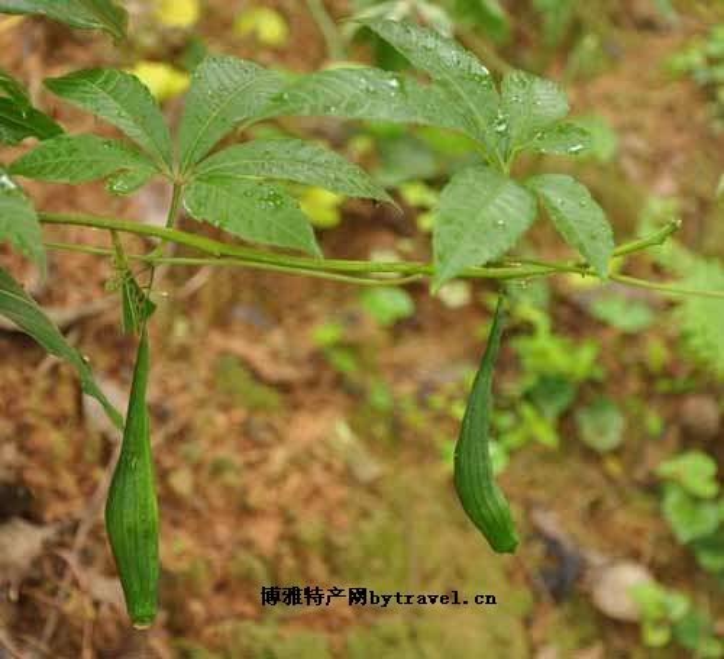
The estimated depth of the elongated green pod at pixel (135, 504) from the camera is 43.2 centimeters.
The distance between the camera and the horizontal stem at pixel (285, 261) comes out to 43.2 centimeters.
Between the palmate compound leaf at pixel (369, 99) and pixel (0, 335), the one more in the foreground is the palmate compound leaf at pixel (369, 99).
Measured point to point, the palmate compound leaf at pixel (369, 99) and the horizontal stem at pixel (285, 261) are 6.8 centimeters apart.
Pixel (442, 105) is at a depth of 40.4 centimeters.
Pixel (34, 549) and pixel (67, 10) differ in depth, and the closer of them is pixel (67, 10).
